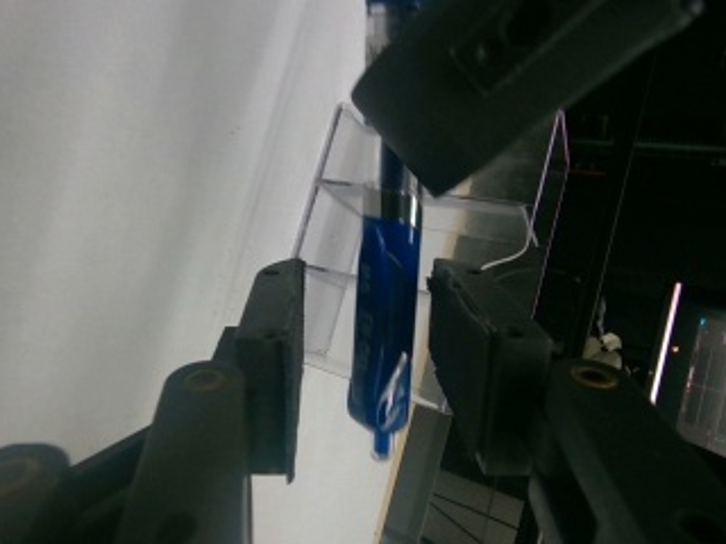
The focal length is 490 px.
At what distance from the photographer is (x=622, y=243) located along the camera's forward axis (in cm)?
171.5

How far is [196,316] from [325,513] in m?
0.20

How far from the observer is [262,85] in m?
0.19

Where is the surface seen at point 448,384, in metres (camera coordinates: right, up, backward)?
(0.015, -0.020, -0.088)

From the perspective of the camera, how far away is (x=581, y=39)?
63 mm

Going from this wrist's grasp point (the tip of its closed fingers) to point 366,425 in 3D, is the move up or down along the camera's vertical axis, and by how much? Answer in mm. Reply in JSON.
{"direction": "down", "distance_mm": 26}

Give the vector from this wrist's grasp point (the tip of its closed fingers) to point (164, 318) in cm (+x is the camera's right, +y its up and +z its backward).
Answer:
(-6.9, -1.0, -5.5)

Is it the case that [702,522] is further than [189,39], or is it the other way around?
[189,39]

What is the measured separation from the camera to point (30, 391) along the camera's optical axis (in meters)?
0.13

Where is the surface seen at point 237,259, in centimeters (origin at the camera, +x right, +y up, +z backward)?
(-5.1, 0.5, -19.6)

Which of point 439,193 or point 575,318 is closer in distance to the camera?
point 439,193

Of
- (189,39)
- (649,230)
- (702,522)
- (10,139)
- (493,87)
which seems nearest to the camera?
(702,522)

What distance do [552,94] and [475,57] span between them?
0.01m

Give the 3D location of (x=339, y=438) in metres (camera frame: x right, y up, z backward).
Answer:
(-0.016, -0.106, -0.313)

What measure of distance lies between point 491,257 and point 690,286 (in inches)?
68.31

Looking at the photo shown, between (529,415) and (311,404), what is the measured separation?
212 millimetres

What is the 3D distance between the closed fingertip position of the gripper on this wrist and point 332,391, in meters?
0.19

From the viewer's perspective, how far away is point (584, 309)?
1064 mm

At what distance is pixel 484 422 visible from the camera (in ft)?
0.24

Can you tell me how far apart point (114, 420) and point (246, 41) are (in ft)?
0.46

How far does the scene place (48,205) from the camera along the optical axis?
0.12 m

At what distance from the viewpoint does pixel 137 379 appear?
0.16 metres

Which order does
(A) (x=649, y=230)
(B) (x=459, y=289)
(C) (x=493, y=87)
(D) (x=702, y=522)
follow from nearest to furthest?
(D) (x=702, y=522)
(C) (x=493, y=87)
(B) (x=459, y=289)
(A) (x=649, y=230)

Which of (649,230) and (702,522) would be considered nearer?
(702,522)

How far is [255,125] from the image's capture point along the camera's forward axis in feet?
0.62

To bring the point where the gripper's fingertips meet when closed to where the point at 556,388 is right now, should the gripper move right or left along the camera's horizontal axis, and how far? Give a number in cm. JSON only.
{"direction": "right", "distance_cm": 2.6}

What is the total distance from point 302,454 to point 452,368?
213mm
